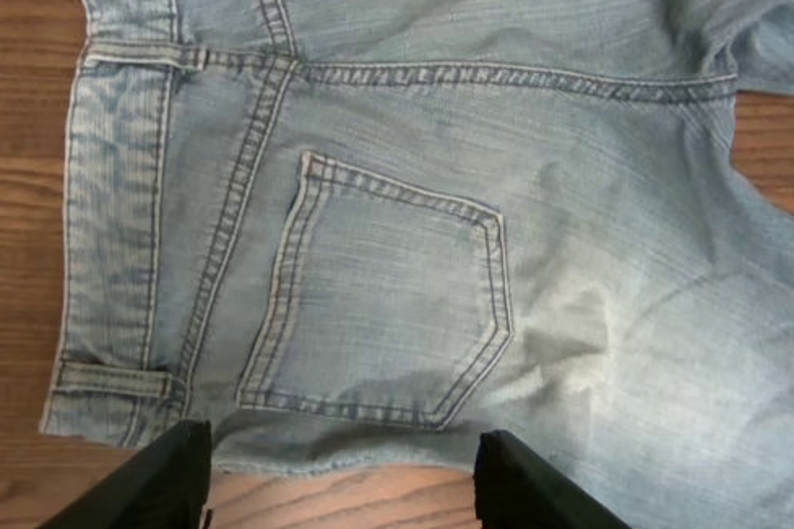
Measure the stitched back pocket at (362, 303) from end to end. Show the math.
Physical span ≈ 13.0 cm
Edges: (273, 279), (507, 343)
Span in pixels = √((507 − 273)² + (343 − 279)²) = 243 px
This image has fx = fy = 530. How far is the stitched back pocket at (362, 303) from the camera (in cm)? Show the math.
Depth = focal length × physical span / span in pixels = 530 × 13.0 / 243 = 28.4 cm
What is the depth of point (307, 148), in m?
0.255
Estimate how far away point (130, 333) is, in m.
0.260
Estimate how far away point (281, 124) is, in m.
0.251
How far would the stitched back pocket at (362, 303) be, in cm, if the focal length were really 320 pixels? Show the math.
Depth = focal length × physical span / span in pixels = 320 × 13.0 / 243 = 17.1 cm
